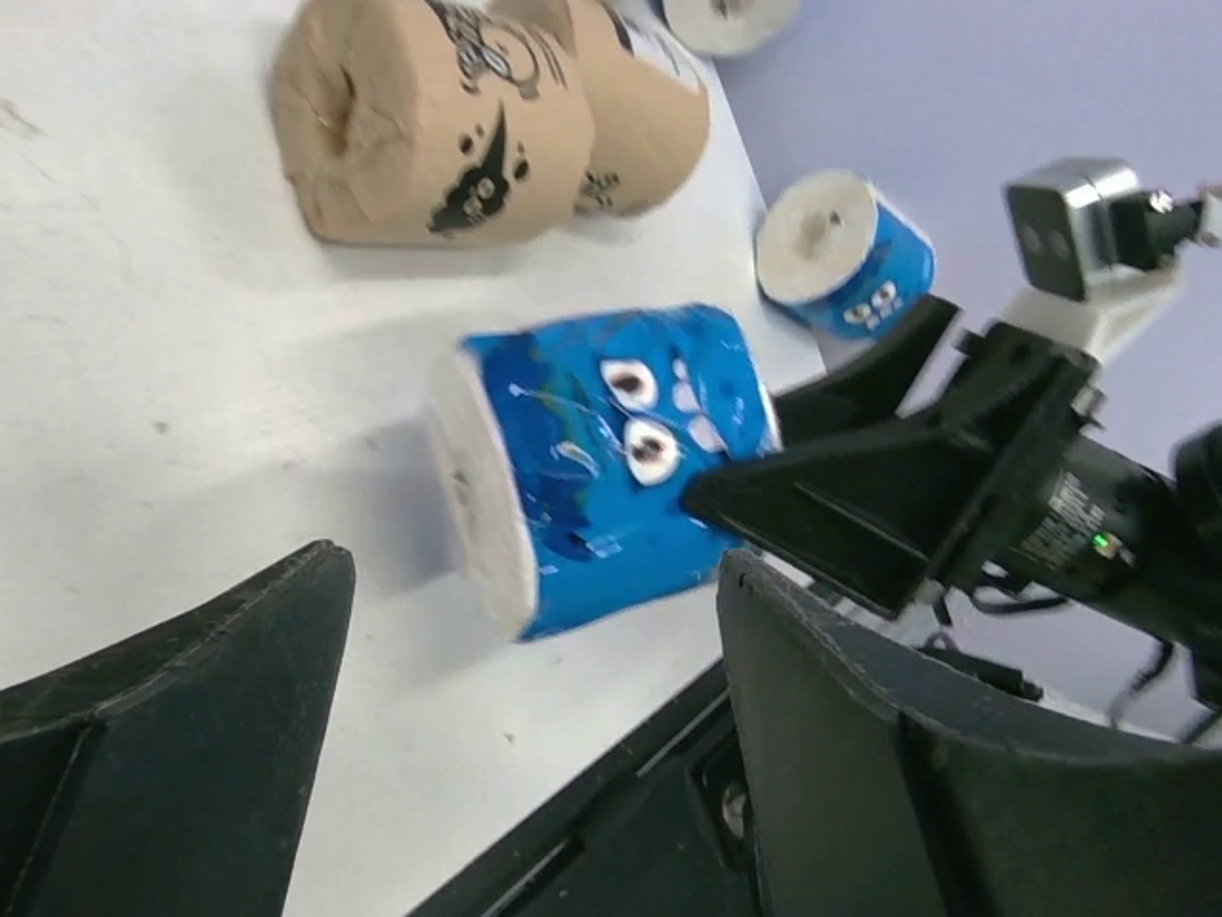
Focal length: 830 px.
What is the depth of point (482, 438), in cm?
26.7
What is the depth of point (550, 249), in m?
0.510
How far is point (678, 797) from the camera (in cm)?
47.2
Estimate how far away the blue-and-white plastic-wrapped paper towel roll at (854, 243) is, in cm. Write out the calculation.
True span ≈ 10.6 cm
Edge pixels: (788, 312), (890, 207)
Apparent span = √((890 − 788)² + (312 − 207)²) = 146 px
Depth = focal length × true span / apparent span = 830 × 10.6 / 146 = 60.3 cm
